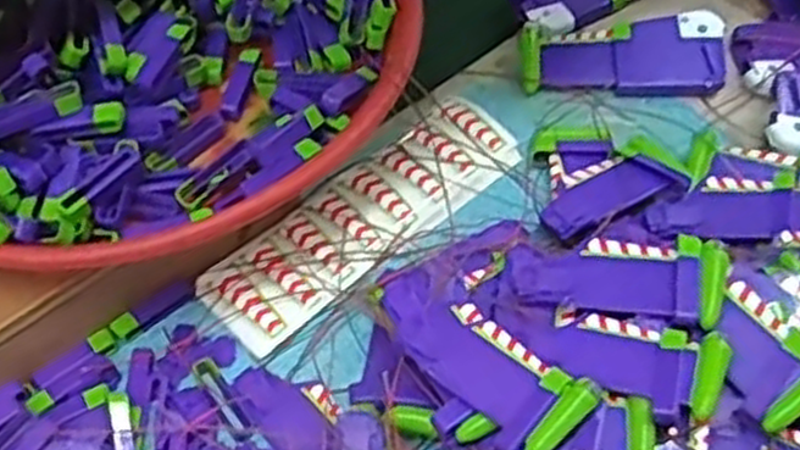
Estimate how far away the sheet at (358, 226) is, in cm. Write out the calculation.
Opposite edges: (222, 324), (494, 118)
Physical size ~ 18.8 cm
Apparent size = sqrt((494 - 222)**2 + (324 - 118)**2) = 341 px
Focal length ~ 930 px
Distance from the camera = focal length * physical size / apparent size = 930 * 18.8 / 341 = 51.3 cm
